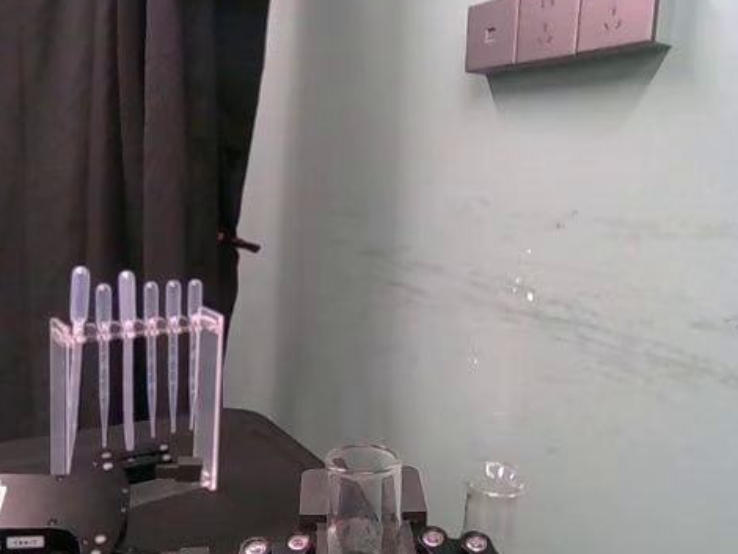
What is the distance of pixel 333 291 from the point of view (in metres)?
1.192

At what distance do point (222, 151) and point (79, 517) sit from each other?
2.939 ft

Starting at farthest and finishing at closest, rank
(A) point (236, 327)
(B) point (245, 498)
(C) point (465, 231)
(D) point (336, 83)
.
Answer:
(A) point (236, 327)
(D) point (336, 83)
(C) point (465, 231)
(B) point (245, 498)

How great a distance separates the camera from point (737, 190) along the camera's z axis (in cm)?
61.9

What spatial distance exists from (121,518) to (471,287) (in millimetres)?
621

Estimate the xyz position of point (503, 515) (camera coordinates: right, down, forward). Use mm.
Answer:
(85, 152, 401)

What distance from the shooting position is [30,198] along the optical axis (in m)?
1.071

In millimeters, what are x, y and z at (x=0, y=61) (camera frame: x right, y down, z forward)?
(-643, -376, 1024)

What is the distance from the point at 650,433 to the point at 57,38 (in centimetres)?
109.4

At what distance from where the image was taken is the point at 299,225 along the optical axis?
1284mm

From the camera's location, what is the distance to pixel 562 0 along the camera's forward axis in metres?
0.719

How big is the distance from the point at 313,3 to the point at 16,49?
0.553 metres

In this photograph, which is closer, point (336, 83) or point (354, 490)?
point (354, 490)

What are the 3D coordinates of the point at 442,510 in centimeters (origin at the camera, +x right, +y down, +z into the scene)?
(11.3, 36.6, 98.0)

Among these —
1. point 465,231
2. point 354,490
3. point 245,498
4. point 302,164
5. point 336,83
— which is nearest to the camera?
point 354,490

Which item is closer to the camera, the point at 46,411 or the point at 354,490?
the point at 354,490

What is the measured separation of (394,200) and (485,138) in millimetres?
213

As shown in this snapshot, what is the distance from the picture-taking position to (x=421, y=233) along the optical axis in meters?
0.986

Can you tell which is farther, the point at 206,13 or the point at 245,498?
the point at 206,13

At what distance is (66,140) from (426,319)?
0.692 meters

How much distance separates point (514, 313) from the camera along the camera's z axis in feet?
2.775

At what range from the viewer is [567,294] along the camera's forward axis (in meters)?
0.779

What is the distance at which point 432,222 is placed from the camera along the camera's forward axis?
37.99 inches
